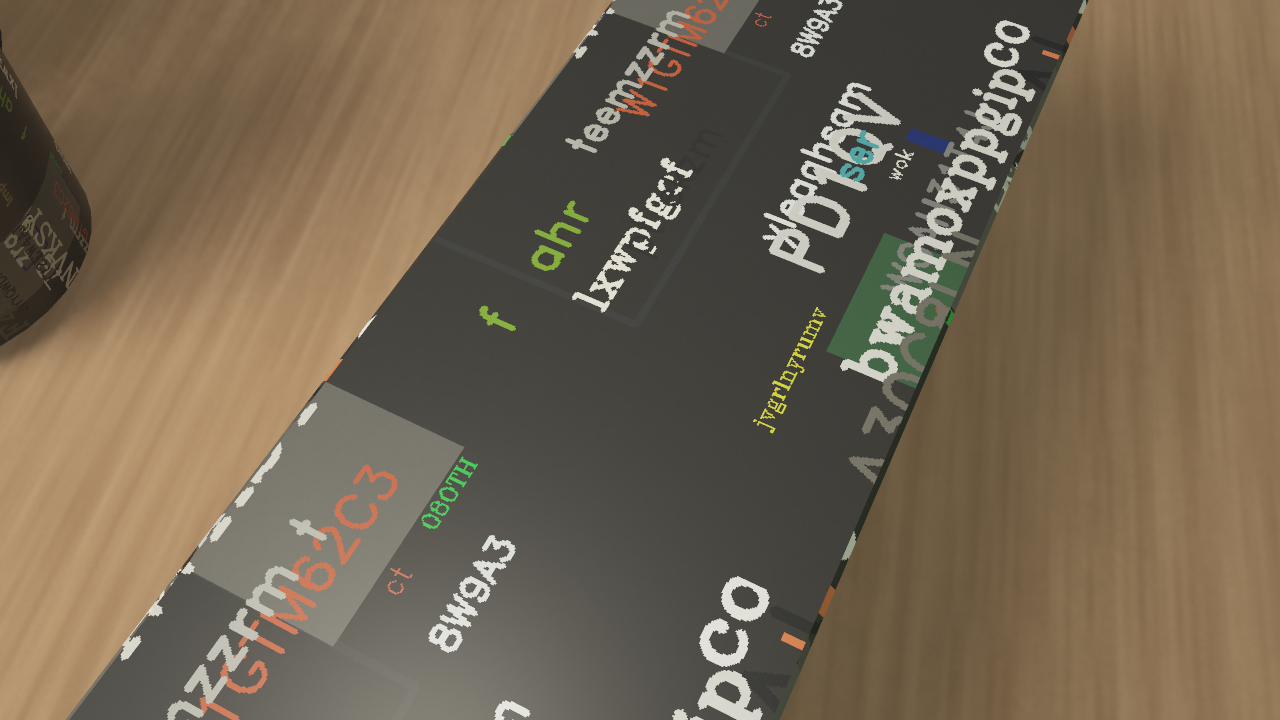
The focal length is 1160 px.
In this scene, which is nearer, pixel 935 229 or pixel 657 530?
pixel 657 530

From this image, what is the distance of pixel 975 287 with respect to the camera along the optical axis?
25.8 centimetres

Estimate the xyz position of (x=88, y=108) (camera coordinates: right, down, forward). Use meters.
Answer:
(-0.133, -0.061, 0.280)

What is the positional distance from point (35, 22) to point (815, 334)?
23.7cm

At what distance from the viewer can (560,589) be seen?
0.142 metres

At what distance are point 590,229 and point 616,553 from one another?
5.2cm

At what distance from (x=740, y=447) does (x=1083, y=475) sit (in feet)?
0.364

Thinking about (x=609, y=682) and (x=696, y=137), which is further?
(x=696, y=137)

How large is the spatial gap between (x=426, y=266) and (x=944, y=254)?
3.00 inches

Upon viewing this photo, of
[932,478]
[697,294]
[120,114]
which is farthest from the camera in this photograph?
[120,114]

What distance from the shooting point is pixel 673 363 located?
160mm

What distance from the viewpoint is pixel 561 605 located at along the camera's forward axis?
141 millimetres

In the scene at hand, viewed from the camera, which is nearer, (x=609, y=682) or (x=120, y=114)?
(x=609, y=682)

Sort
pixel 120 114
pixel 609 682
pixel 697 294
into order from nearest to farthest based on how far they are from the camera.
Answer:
pixel 609 682, pixel 697 294, pixel 120 114

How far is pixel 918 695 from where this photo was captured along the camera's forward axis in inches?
8.22

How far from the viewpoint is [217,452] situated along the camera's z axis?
0.231 m

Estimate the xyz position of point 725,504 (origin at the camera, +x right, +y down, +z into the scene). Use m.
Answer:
(0.011, 0.019, 0.149)

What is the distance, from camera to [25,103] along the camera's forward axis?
0.226 meters

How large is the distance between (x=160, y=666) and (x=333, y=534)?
0.081 feet

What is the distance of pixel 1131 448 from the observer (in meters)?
0.237

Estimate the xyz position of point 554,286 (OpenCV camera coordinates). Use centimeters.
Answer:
(-1.2, -1.1, 16.7)

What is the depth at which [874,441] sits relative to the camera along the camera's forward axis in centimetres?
15.4

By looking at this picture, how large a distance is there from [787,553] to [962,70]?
93mm
